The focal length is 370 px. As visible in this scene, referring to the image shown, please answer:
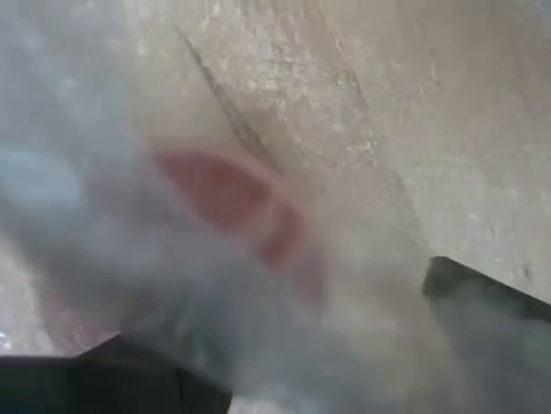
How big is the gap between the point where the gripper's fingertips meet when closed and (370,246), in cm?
12.0

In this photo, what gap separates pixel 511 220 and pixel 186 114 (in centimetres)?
20.2

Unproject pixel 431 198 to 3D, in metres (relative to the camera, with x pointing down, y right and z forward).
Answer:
(-0.005, 0.093, 0.215)

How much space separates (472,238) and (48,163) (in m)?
0.247

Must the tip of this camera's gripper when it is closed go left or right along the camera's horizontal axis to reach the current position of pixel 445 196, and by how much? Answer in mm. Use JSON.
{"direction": "right", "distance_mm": 83}

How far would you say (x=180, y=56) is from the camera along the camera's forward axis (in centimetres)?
19.7

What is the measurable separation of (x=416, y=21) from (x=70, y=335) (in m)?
0.266

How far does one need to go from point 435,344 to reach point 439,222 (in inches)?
3.15

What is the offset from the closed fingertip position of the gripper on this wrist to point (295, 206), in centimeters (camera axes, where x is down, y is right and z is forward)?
(-1.9, -0.7, 10.7)

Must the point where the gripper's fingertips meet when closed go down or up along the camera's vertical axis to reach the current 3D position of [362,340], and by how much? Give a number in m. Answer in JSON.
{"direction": "down", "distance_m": 0.066}

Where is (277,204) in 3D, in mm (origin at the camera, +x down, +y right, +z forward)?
(-2, 2, 214)

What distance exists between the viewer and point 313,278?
0.734 feet

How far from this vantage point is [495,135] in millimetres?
206

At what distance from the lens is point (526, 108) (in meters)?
0.203

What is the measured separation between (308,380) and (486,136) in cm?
18.4

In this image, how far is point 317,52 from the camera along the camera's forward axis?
196 millimetres

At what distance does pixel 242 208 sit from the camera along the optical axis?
0.214 metres

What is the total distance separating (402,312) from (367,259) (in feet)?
0.139

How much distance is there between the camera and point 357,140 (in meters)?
0.207

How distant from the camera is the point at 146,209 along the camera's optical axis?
217mm

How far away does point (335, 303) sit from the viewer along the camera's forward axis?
22.7cm

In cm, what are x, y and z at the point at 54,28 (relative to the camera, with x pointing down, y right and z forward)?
(-8.9, -10.9, 19.2)
